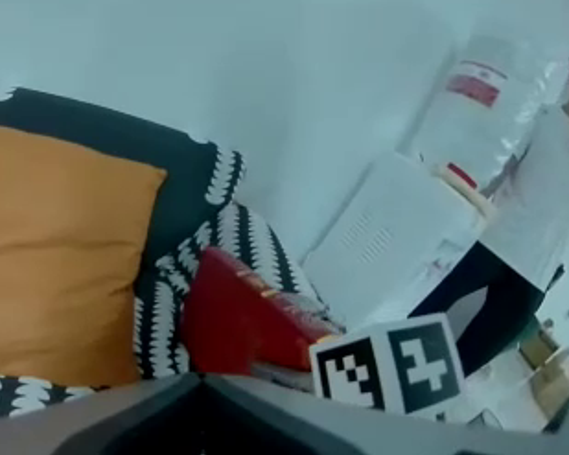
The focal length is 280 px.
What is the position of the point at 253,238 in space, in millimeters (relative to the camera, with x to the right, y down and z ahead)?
(-57, 21, 517)

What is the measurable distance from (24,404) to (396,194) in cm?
85.0

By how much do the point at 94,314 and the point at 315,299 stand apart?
0.319 meters

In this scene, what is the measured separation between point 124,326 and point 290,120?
0.546 meters

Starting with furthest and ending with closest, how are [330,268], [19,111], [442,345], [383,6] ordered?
[330,268], [383,6], [19,111], [442,345]

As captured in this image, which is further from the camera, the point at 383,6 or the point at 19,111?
the point at 383,6

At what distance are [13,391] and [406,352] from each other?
1.347 ft

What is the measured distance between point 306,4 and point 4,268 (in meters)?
0.685

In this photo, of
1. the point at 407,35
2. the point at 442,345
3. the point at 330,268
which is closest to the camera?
the point at 442,345

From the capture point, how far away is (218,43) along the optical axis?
1.528ft

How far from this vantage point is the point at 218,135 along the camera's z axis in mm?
572

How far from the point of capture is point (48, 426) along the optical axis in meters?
0.045

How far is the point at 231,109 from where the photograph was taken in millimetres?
553

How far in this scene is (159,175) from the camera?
0.456m

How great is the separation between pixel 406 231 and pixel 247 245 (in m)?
0.421

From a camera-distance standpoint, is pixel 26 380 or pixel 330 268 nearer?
pixel 26 380

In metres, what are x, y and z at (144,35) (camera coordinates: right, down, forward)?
(-0.224, -0.346, 0.394)

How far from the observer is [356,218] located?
81.4 centimetres

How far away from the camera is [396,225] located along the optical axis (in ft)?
2.371

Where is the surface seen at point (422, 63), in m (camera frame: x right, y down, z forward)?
(0.395, -0.439, 0.709)

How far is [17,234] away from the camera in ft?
0.759

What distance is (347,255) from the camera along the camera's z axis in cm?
81.7

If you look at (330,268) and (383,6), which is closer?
(383,6)
